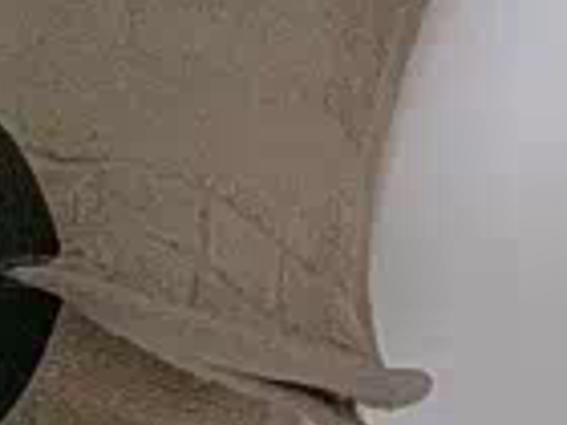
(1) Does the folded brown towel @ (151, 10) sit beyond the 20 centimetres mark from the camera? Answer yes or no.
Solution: yes
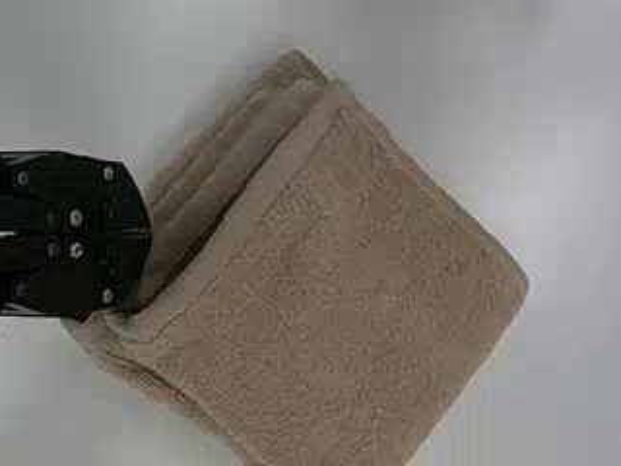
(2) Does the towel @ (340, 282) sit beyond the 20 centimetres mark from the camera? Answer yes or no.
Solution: yes
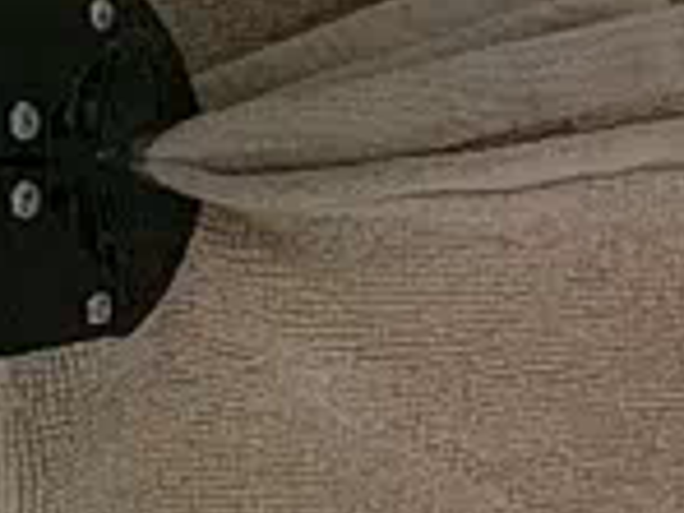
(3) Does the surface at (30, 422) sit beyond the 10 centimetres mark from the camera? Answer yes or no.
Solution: yes
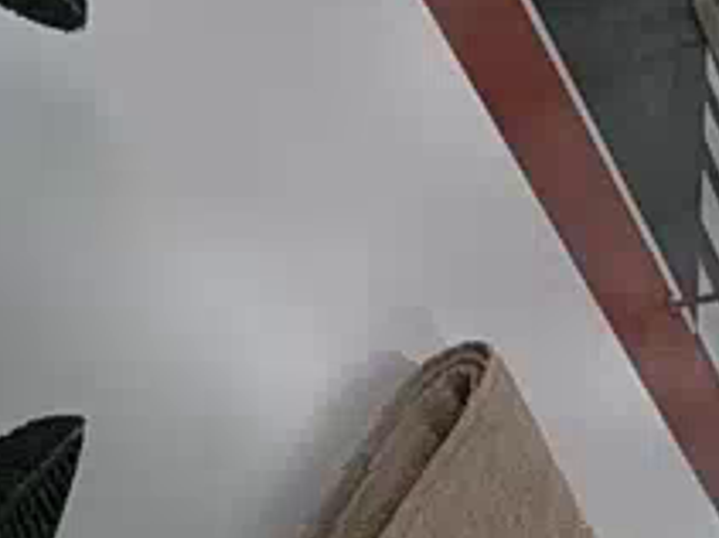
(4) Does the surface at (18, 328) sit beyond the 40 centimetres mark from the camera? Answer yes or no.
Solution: no
